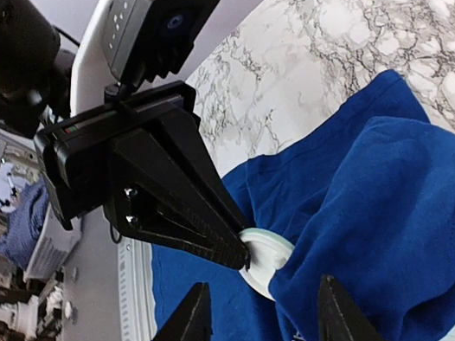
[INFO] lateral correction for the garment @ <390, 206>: Right.
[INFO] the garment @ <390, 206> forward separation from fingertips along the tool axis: 3 cm.
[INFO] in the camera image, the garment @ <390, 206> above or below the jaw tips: Above.
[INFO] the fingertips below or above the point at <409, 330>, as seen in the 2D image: Above.
